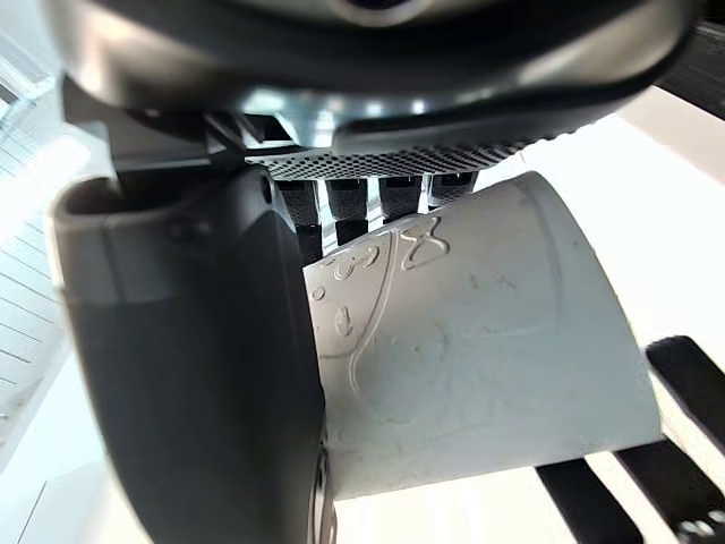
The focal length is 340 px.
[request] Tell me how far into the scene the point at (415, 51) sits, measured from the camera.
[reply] 4.3cm, roughly.
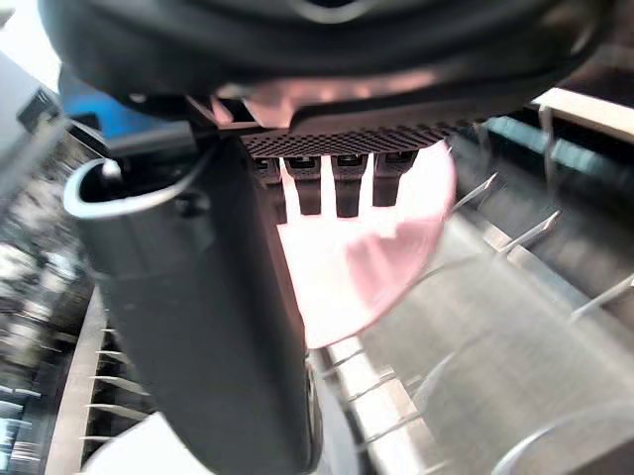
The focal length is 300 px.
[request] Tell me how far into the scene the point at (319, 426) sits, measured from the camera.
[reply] 10.0cm, roughly.
